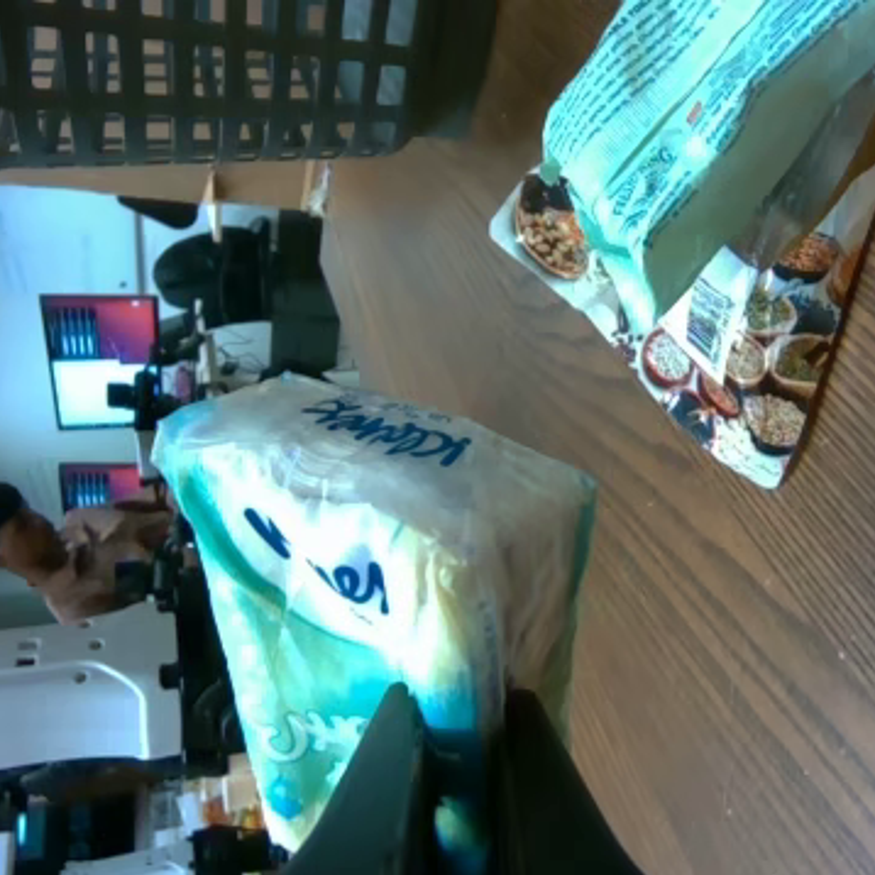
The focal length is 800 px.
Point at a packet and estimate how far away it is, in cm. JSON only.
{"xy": [688, 216], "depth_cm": 18.3}
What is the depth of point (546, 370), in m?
0.379
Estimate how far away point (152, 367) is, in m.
2.943
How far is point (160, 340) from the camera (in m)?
2.978
